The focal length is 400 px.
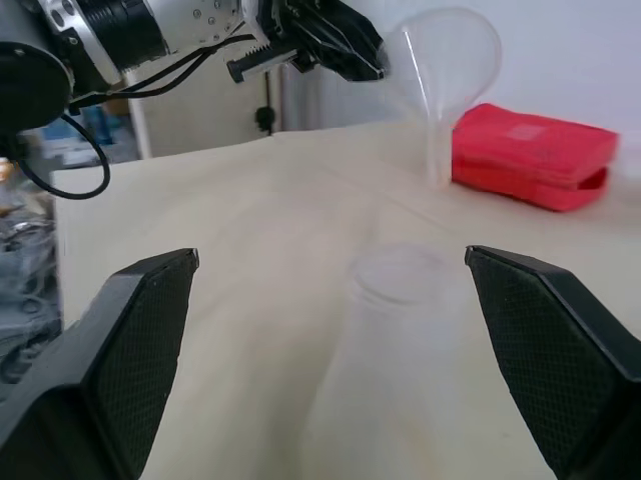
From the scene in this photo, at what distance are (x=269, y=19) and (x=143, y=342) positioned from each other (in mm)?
250

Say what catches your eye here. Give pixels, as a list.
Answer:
- bottle (395, 331)

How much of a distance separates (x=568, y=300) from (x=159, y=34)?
30.3cm

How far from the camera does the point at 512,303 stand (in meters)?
0.081

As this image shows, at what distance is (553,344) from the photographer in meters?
0.067

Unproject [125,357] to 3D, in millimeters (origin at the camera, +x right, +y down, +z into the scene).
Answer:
(-30, 19, 62)

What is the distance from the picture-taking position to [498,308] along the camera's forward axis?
87mm

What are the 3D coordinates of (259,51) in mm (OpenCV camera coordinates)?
(-38, -129, 267)

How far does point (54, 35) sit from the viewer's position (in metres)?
0.249

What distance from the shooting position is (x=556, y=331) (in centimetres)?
6.7

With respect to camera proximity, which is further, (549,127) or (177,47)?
(549,127)

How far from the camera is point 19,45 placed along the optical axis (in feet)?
0.736

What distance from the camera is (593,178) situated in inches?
19.65

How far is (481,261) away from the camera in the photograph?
0.096 meters

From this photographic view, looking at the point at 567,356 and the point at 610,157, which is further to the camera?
the point at 610,157

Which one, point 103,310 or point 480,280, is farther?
point 480,280

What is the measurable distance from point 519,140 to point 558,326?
22.61 inches
